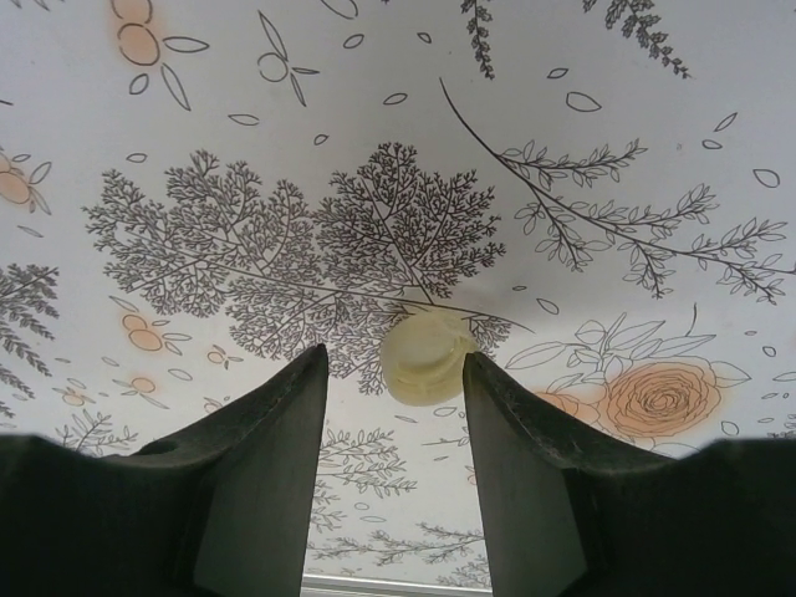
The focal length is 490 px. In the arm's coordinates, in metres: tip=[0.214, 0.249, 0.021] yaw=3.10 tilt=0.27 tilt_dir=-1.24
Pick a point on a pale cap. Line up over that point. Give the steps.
Pale cap: at (425, 358)
Going straight down, the gripper lands at: (398, 339)
Gap right in the picture ≈ 0.009 m
Gap up in the picture ≈ -0.005 m
Picture right, in the arm's axes = (cos(yaw), sin(yaw)) = (cos(3.10), sin(3.10)) = (-0.999, 0.042)
Picture up, in the arm's axes = (-sin(yaw), cos(yaw)) = (-0.042, -0.999)
Move = gap right × picture right + gap up × picture up = 0.009 × (-0.999, 0.042) + (-0.005) × (-0.042, -0.999) = (-0.009, 0.005) m
New position = tip + move = (0.214, 0.249) + (-0.009, 0.005) = (0.205, 0.254) m
Distance to move = √((-0.009)² + 0.005²) = 0.010 m
Lined up already (within 0.02 m)? 0.010 < 0.02, so yes
